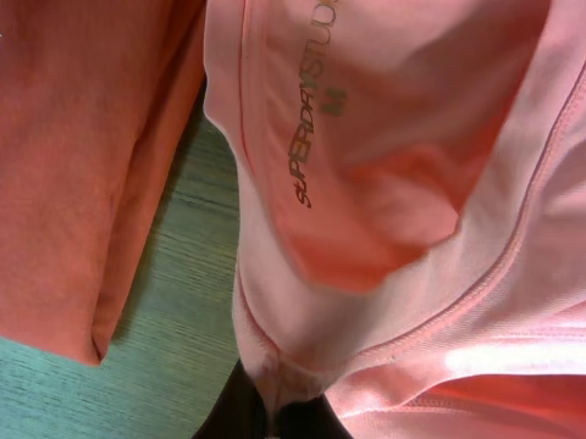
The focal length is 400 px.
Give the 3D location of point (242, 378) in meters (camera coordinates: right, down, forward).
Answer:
(-0.009, 0.029, 0.073)

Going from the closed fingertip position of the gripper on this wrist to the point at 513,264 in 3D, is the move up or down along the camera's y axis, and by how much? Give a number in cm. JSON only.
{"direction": "up", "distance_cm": 1.9}

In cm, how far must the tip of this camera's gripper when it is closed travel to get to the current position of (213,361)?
10.6

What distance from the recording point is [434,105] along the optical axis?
146mm

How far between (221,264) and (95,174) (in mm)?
63

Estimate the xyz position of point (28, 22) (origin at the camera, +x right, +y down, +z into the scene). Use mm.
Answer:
(-89, -66, 128)

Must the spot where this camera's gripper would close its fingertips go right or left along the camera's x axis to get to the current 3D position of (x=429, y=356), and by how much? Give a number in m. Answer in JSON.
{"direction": "right", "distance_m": 0.055}

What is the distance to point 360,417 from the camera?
0.159 metres

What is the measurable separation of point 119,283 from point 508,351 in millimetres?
163

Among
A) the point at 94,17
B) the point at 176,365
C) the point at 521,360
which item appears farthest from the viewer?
the point at 176,365

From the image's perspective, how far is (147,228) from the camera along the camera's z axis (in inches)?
6.61

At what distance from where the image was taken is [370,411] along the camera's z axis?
0.513 feet

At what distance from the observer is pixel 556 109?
128mm

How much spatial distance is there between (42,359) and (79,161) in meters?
0.122

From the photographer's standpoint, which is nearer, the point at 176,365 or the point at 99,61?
the point at 99,61

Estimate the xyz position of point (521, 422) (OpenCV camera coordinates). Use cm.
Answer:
(9.6, 8.5, 16.9)

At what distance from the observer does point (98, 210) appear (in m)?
0.150

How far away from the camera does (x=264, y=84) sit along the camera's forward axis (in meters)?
0.141

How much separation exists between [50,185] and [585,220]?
191mm

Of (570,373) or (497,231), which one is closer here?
(497,231)

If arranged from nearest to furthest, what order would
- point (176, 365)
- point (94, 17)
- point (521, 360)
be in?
point (94, 17) → point (521, 360) → point (176, 365)

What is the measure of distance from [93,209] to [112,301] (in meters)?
0.050

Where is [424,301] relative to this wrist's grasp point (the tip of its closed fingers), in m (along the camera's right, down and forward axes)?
(0.050, -0.006, 0.042)

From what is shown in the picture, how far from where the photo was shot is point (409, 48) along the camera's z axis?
14.2cm

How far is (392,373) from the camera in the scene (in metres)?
0.148

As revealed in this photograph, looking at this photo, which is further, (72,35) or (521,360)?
(521,360)

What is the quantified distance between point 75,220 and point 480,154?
15.3 centimetres
